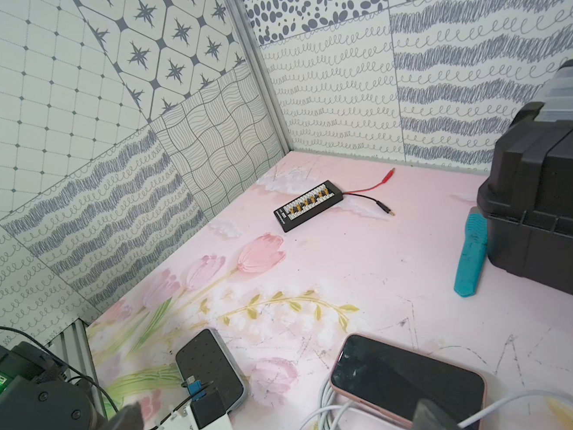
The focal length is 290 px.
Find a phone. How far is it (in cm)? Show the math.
Pixel: (384, 375)
Edge pixels: (397, 421), (418, 353)
Size in the image = sqrt((418 - 397)^2 + (421 - 353)^2) = 71 px
True size ≈ 7.4 cm
Distance = focal length * true size / size in the image = 290 * 7.4 / 71 = 30.2 cm
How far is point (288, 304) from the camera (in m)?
0.490
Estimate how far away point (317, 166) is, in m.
0.768
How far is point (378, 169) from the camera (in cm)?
65.0
